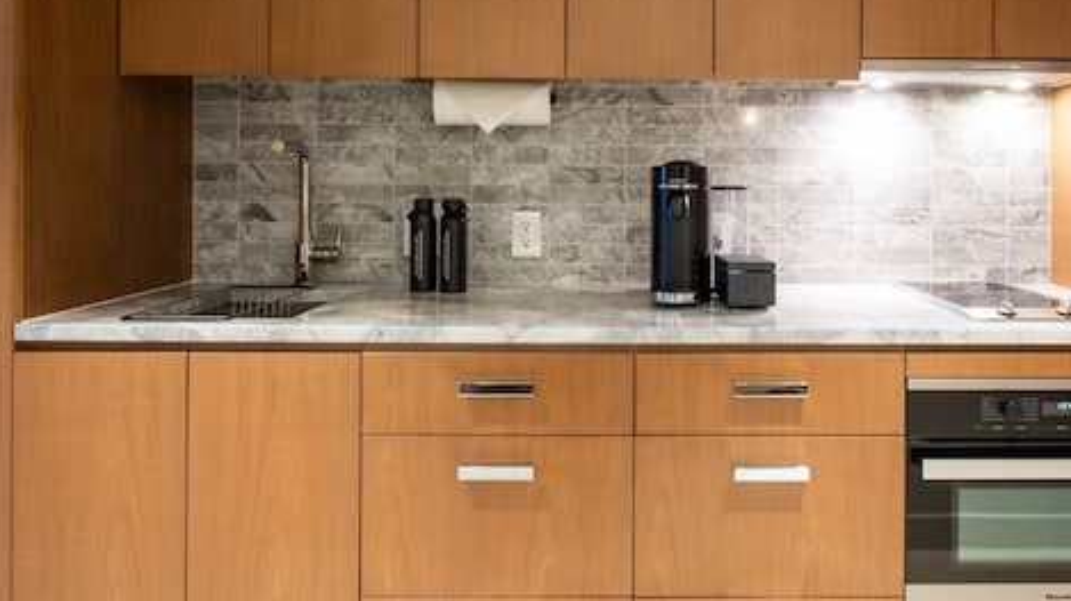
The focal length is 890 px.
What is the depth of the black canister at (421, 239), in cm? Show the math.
Opposite edges: (421, 197), (424, 292)
Real size ≈ 25.6 cm
Apparent size = √((424 - 421)² + (292 - 197)²) = 95 px
Depth = focal length × real size / apparent size = 890 × 25.6 / 95 = 239.8 cm
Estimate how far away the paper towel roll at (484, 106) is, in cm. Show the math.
Opposite edges: (432, 106), (551, 108)
Real size ≈ 30.5 cm
Apparent size = √((551 - 432)² + (108 - 106)²) = 119 px
Depth = focal length × real size / apparent size = 890 × 30.5 / 119 = 228.1 cm
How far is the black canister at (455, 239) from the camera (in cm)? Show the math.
Opposite edges: (453, 197), (453, 293)
Real size ≈ 25.8 cm
Apparent size = 293 - 197 = 96 px
Depth = focal length × real size / apparent size = 890 × 25.8 / 96 = 239.2 cm
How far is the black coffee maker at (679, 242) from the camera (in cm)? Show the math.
Opposite edges: (680, 160), (679, 306)
Real size ≈ 34.8 cm
Apparent size = √((680 - 679)² + (306 - 160)²) = 146 px
Depth = focal length × real size / apparent size = 890 × 34.8 / 146 = 212.1 cm
